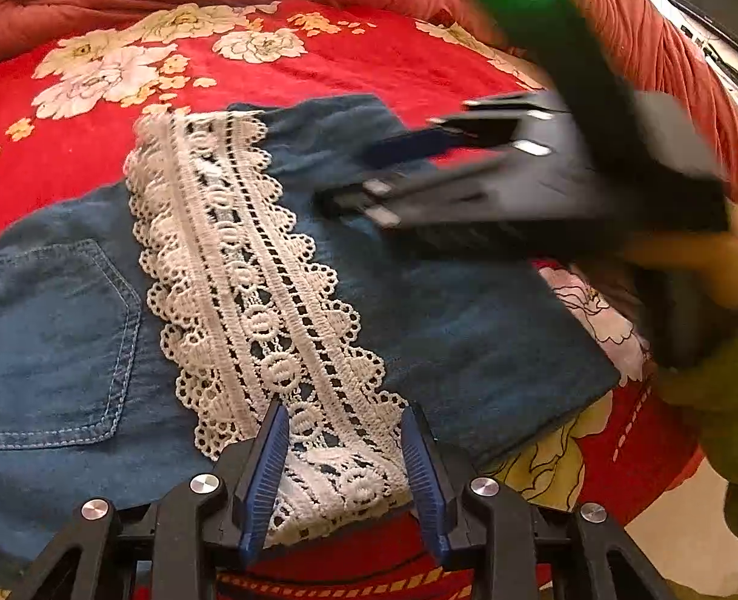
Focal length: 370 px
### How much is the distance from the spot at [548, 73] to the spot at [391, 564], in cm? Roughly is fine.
16 centimeters.

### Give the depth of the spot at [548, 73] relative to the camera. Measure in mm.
76 millimeters.

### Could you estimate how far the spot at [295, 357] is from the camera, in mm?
126 millimeters.

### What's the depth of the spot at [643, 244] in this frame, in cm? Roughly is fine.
9 centimeters.

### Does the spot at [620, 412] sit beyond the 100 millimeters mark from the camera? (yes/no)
Yes.

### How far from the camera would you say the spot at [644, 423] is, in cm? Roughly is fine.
16 centimeters.

